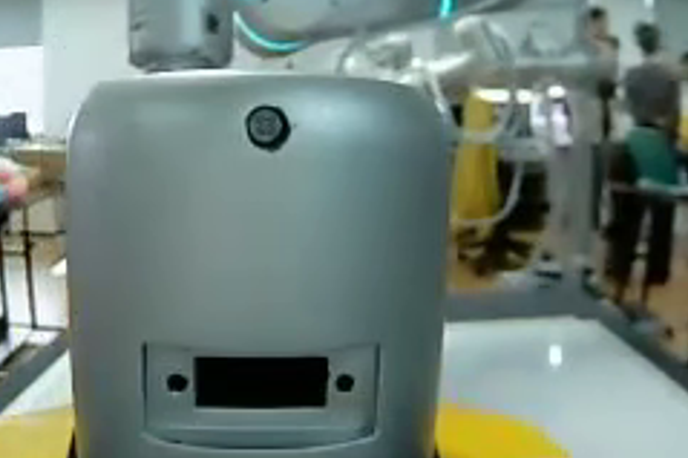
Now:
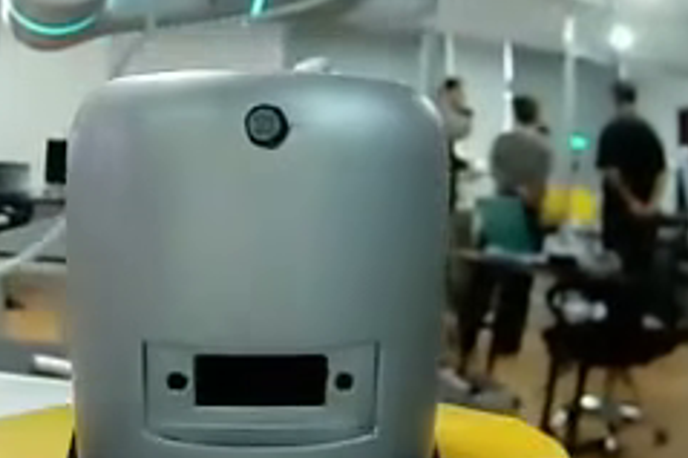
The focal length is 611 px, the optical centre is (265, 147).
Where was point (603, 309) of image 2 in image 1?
out of view
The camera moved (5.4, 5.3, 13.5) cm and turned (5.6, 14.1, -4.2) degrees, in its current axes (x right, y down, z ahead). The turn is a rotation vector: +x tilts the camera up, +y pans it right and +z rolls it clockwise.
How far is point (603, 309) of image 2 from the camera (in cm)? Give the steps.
In image 1: out of view, so can't triangulate
Estimated depth ≈ 199.0 cm
